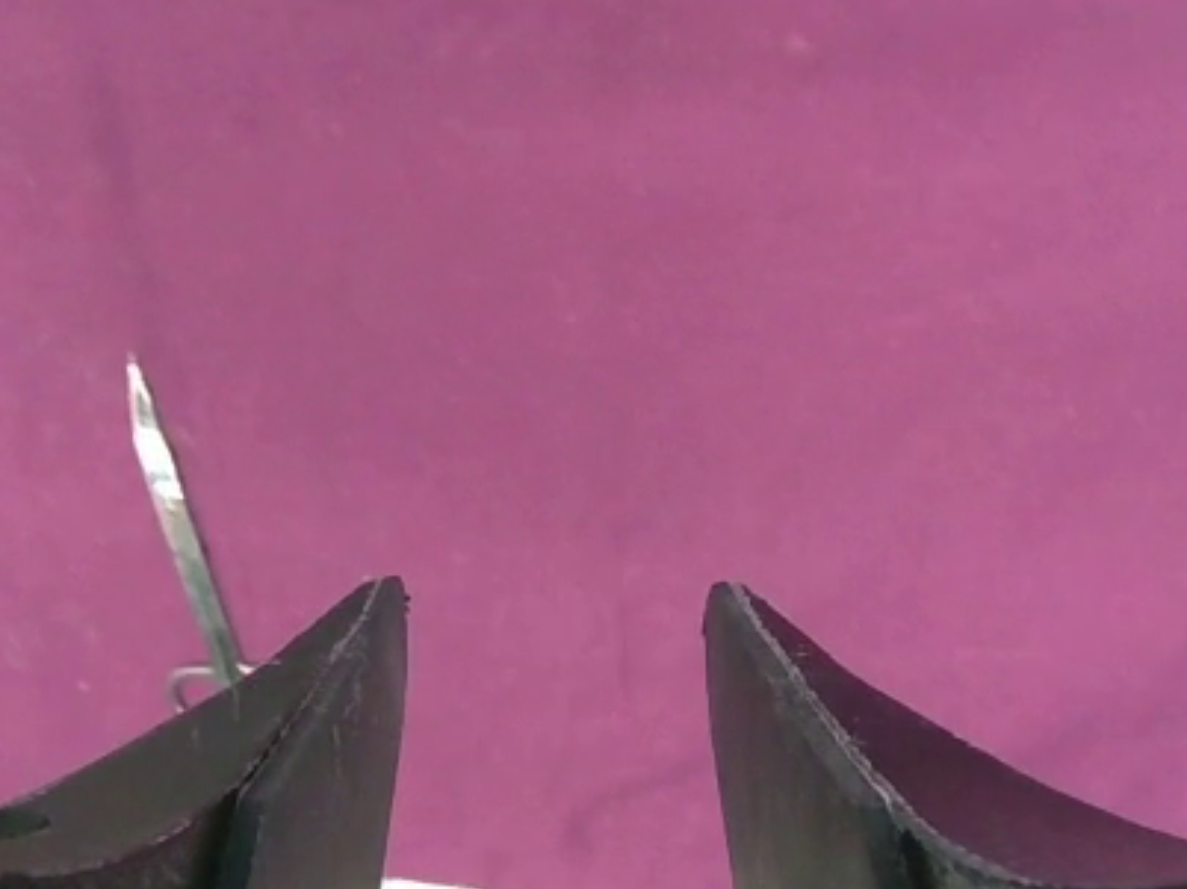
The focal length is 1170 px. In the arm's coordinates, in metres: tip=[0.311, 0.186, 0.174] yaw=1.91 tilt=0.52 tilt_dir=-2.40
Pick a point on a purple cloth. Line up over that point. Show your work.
Purple cloth: at (615, 178)
Spot straight below the gripper: (700, 299)
Error right in the image ≈ -0.021 m
Error up in the image ≈ 0.030 m
Image right, in the arm's axes = (cos(yaw), sin(yaw)) = (cos(1.91), sin(1.91)) = (-0.333, 0.943)
Image up, in the arm's axes = (-sin(yaw), cos(yaw)) = (-0.943, -0.333)
Move = error right × image right + error up × image up = -0.021 × (-0.333, 0.943) + 0.030 × (-0.943, -0.333) = (-0.021, -0.030) m
Goal = tip + move = (0.311, 0.186) + (-0.021, -0.030) = (0.290, 0.156) m
Length of the move = √((-0.021)² + (-0.030)²) = 0.037 m
Lined up before the move (within 0.02 m)? 0.037 ≥ 0.02, so no
